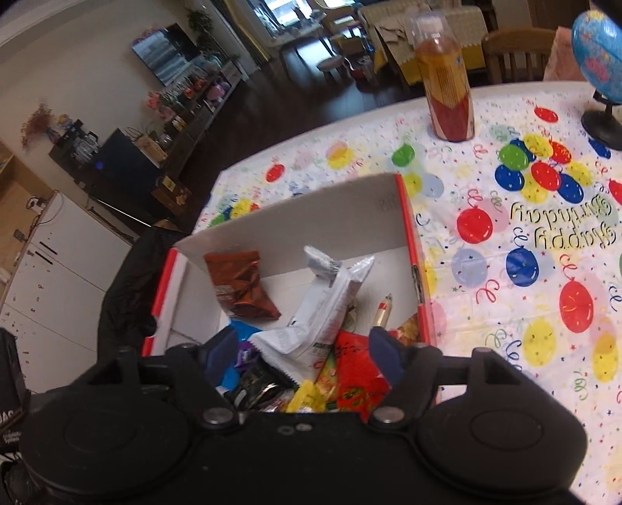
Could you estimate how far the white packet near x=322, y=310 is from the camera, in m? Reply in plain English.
Estimated at 0.229 m.

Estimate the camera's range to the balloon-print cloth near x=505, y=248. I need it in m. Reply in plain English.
I'd estimate 0.253 m.

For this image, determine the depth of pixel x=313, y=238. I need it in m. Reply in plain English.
Estimated at 0.316 m.

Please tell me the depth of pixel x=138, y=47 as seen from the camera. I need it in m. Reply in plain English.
Depth: 2.183 m.

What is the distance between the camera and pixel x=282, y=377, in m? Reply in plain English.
The camera is 0.288 m from pixel x=282, y=377.

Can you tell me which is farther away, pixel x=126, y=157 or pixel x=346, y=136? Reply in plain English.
I'd go with pixel x=126, y=157.

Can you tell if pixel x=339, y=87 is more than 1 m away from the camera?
yes

